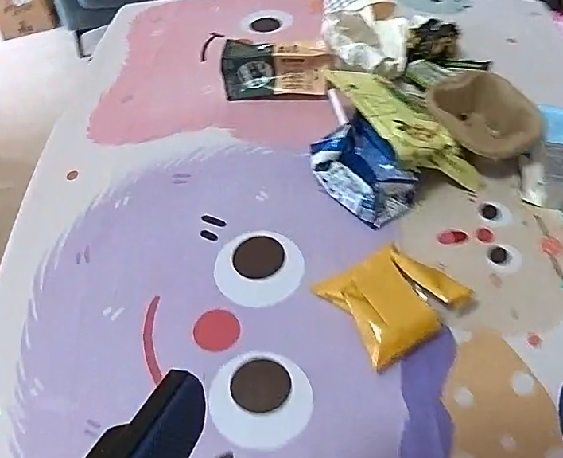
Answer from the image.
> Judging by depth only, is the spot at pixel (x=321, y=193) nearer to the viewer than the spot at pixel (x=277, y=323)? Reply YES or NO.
NO.
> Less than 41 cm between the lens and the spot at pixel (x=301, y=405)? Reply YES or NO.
YES.
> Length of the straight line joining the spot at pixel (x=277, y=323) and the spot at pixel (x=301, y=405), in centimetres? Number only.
6.1
